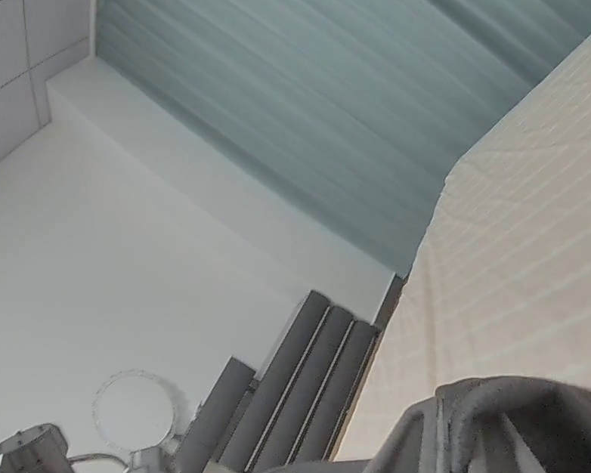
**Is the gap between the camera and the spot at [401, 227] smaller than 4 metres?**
yep

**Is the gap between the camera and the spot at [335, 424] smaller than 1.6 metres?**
nope

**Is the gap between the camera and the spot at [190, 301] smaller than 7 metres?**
yep

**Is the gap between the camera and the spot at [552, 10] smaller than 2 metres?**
yep

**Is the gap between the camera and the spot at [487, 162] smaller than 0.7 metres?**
nope

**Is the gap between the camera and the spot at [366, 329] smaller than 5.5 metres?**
yep

